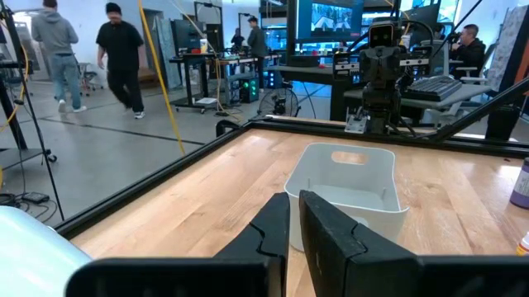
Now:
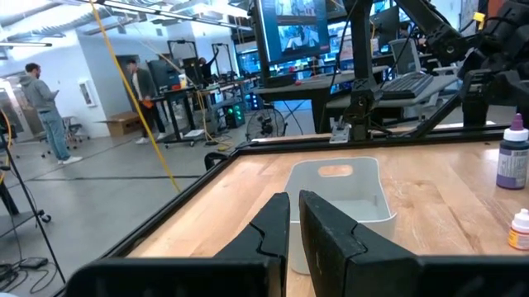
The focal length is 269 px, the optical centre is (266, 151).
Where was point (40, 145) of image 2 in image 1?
[54, 87]
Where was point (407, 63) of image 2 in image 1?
[435, 66]
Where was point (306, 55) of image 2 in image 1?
[334, 39]
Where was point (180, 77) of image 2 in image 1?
[202, 41]
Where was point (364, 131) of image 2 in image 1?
[382, 125]
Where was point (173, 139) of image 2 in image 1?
[184, 103]
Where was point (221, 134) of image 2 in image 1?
[233, 106]
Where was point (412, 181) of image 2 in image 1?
[422, 183]
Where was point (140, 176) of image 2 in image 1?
[148, 133]
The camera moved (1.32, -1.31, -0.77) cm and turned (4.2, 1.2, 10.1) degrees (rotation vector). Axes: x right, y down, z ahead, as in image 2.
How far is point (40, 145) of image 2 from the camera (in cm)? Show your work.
Same point in image 1: (54, 87)
Lens distortion: small
Without the rotation = (54, 87) rotated by (-4.2, -1.2, -10.1) degrees = (41, 145)
Shift in x = 41 - 40 = 1 px, too small to triangulate
Depth by eye ≈ 560.6 cm
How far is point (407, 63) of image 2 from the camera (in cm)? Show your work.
Same point in image 1: (435, 66)
Lens distortion: small
Without the rotation = (435, 66) rotated by (-4.2, -1.2, -10.1) degrees = (408, 61)
Shift in y = 61 - 63 = -2 px, too small to triangulate
Depth by eye ≈ 273.1 cm
